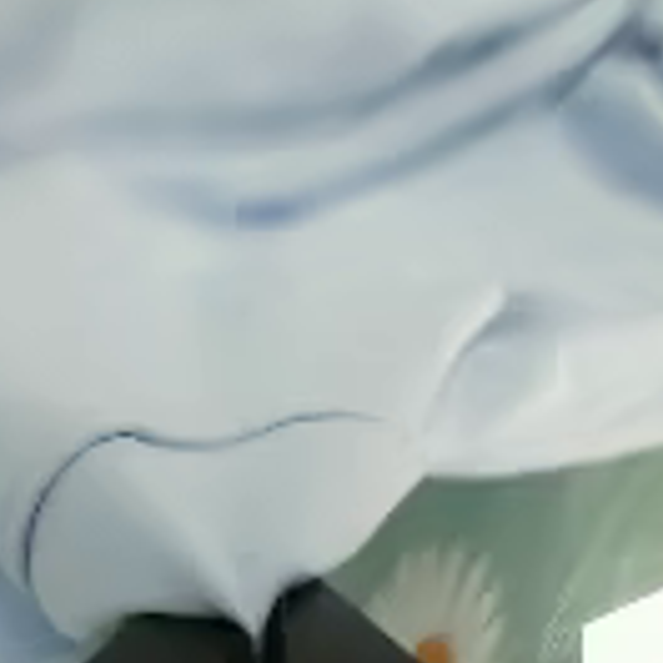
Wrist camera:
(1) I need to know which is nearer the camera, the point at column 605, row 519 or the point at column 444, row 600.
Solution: The point at column 444, row 600.
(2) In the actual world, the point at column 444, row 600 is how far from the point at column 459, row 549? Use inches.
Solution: 1.0 inches.
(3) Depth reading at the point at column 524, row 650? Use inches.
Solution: 23.3 inches.
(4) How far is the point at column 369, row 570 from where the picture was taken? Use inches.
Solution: 19.9 inches.
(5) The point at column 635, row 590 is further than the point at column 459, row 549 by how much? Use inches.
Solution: 4.7 inches.
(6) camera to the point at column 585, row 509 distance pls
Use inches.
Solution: 24.8 inches.
